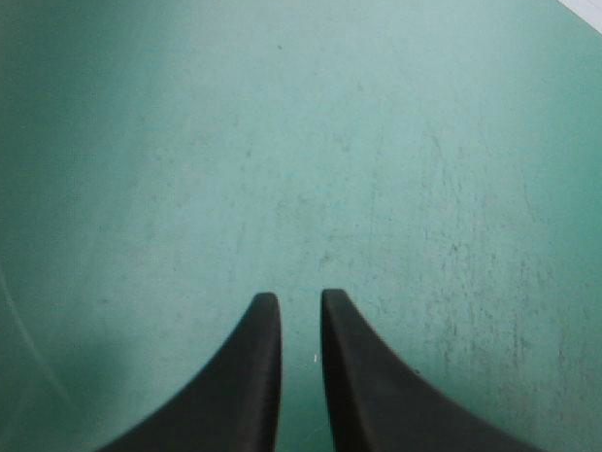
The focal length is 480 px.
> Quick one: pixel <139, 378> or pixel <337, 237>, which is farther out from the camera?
Pixel <337, 237>
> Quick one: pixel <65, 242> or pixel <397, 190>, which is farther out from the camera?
Pixel <397, 190>
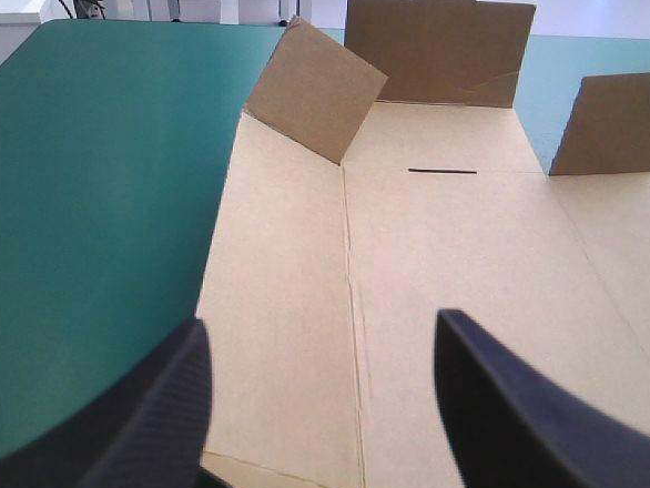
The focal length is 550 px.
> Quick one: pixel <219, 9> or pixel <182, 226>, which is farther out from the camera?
Pixel <219, 9>
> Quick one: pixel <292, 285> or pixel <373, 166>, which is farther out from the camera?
Pixel <373, 166>
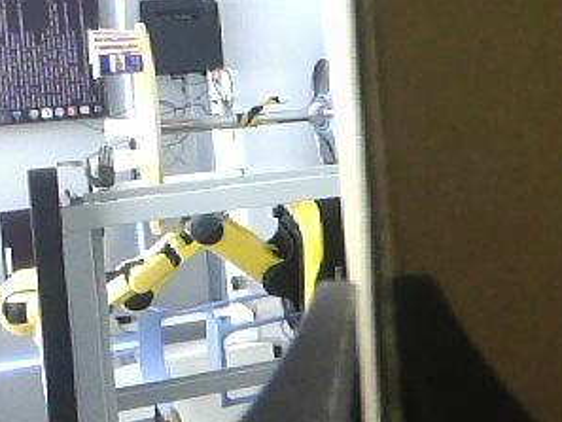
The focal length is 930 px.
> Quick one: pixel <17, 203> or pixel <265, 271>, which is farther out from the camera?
Pixel <17, 203>
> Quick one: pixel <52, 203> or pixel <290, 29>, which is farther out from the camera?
Pixel <290, 29>
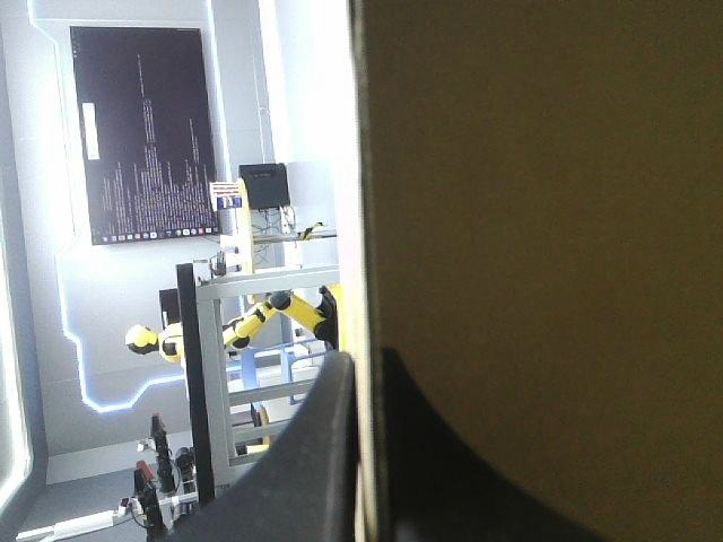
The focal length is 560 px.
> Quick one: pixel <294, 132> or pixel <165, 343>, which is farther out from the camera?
Pixel <294, 132>
